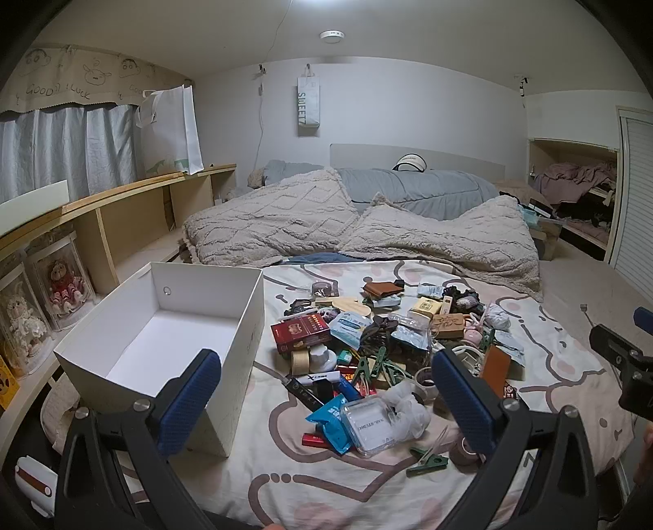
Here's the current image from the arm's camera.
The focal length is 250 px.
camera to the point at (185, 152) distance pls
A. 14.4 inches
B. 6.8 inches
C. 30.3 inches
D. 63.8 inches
C

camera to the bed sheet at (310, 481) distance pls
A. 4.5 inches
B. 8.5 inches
B

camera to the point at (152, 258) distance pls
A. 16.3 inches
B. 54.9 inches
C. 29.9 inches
C

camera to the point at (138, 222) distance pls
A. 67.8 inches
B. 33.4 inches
B

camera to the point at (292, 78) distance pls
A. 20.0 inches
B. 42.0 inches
B

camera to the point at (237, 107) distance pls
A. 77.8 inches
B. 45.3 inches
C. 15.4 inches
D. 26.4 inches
B

